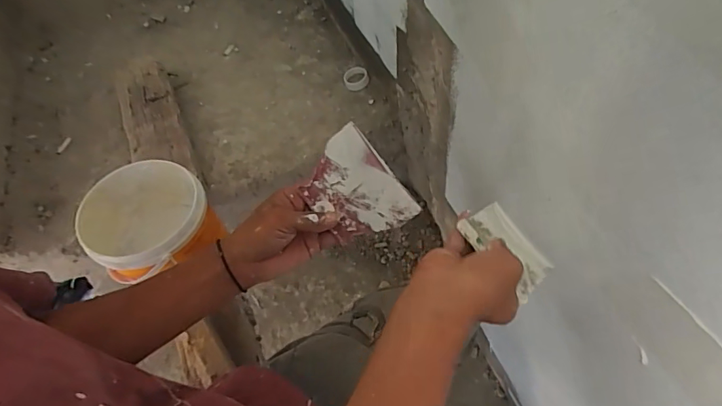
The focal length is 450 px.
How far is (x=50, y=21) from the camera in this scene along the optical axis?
3.809 ft

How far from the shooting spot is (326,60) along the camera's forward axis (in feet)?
3.47

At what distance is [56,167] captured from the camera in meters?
0.94

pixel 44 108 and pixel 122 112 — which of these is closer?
pixel 122 112

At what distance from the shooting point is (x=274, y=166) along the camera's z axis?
899 mm

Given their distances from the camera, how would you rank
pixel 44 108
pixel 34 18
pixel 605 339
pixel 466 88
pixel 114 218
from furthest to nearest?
pixel 34 18
pixel 44 108
pixel 114 218
pixel 466 88
pixel 605 339

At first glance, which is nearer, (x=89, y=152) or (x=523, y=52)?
(x=523, y=52)

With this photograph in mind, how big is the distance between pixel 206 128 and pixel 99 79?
13.14 inches

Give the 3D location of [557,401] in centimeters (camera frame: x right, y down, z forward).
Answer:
(33.3, 33.4, 75.0)

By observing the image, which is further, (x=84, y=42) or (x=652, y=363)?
(x=84, y=42)

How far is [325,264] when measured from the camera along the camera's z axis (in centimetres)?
104.5

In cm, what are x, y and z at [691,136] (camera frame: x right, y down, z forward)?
(23.9, -4.8, 30.1)

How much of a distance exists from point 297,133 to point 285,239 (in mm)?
480

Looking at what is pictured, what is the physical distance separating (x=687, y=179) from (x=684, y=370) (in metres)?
0.20

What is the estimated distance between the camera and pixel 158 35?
117.2 centimetres

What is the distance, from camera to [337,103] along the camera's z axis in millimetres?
974

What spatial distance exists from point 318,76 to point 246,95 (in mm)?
171

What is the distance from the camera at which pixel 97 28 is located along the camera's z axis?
118.3cm

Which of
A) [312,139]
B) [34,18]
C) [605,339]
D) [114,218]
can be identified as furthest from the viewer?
[34,18]

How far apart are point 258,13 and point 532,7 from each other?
99.4 cm

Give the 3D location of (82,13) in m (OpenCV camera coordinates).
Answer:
(-0.689, -0.476, 1.163)

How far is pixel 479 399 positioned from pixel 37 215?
0.97 metres

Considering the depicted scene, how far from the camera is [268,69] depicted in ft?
3.49
